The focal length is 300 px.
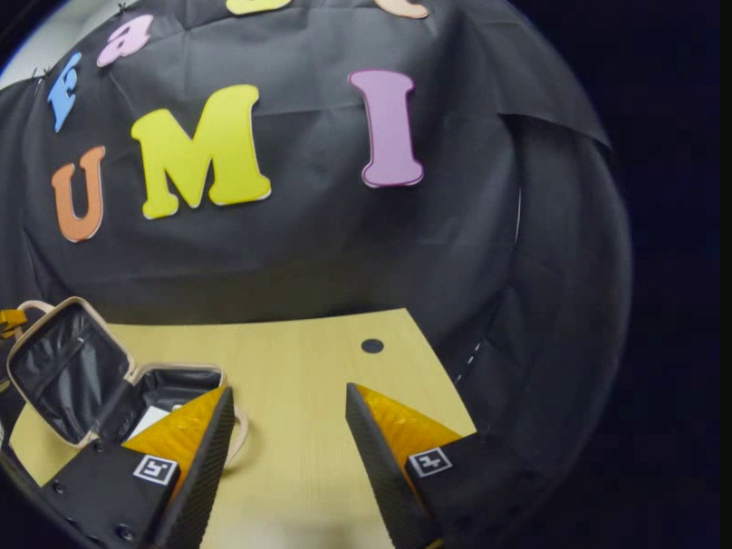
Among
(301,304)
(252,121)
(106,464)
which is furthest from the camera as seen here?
(301,304)

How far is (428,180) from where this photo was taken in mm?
769

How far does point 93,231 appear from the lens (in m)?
0.632

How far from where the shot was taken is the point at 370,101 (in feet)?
2.080

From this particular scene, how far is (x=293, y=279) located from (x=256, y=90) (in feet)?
1.932

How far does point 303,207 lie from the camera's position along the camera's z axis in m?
0.717

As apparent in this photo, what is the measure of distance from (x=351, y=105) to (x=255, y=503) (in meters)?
0.944

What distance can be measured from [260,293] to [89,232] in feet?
2.050

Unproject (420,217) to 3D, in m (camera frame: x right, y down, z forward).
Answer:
(0.157, -0.175, 0.803)

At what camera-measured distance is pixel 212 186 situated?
0.657 m

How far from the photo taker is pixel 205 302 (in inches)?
30.85

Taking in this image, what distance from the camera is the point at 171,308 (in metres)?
0.772

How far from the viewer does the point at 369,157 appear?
69.6cm

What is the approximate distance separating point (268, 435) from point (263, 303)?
456 mm

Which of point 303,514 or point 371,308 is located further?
point 371,308

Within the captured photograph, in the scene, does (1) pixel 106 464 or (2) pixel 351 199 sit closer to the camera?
(1) pixel 106 464

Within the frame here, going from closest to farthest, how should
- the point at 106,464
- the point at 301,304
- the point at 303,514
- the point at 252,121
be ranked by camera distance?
the point at 106,464
the point at 303,514
the point at 252,121
the point at 301,304

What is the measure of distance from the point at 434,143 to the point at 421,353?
24.28 inches

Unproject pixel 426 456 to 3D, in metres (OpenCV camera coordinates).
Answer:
(0.025, 0.066, 0.081)

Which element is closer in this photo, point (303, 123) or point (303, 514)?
point (303, 514)

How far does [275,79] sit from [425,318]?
2.908 feet

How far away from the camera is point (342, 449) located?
0.439m

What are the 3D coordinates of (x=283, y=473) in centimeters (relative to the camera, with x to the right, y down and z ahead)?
(-10.9, 37.2, 37.5)
